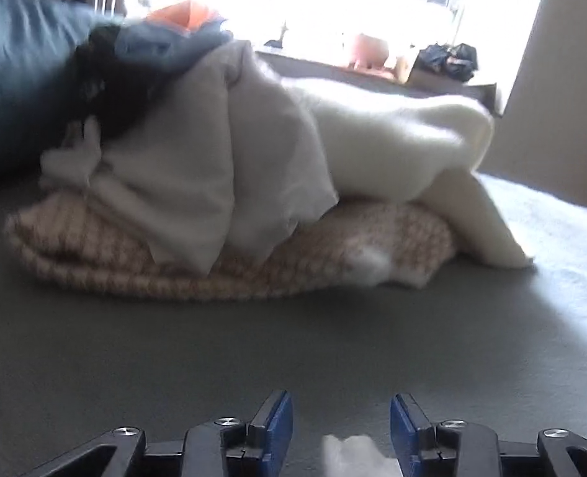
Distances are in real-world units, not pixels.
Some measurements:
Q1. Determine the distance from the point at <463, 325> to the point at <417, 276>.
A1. 5.9 centimetres

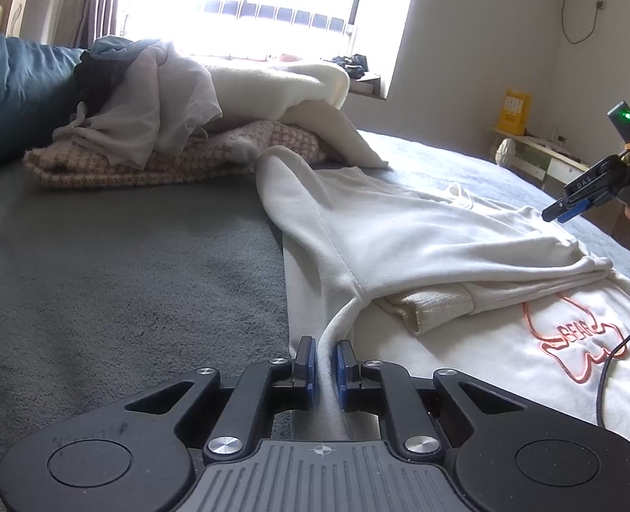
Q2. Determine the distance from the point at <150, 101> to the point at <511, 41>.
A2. 211.5 centimetres

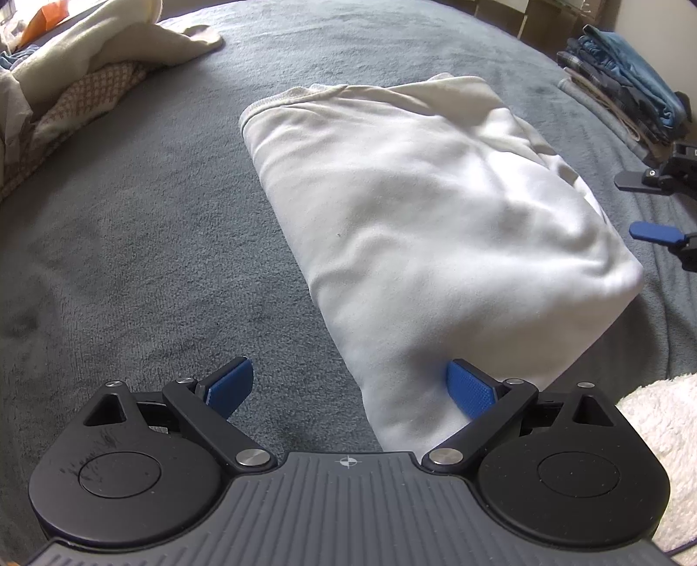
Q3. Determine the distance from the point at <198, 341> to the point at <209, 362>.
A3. 1.4 centimetres

